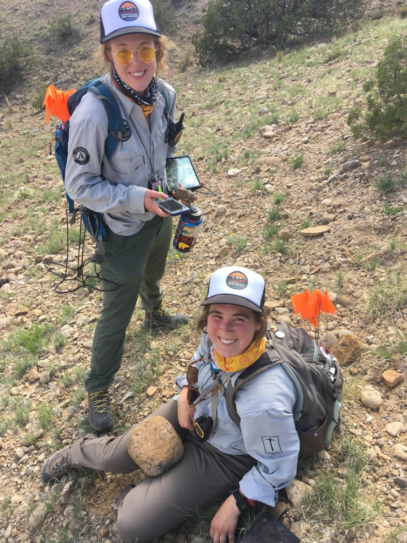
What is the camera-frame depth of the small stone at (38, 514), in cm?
262.1
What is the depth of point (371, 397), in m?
2.666
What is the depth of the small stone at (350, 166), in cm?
494.1
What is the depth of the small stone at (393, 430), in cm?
246.9
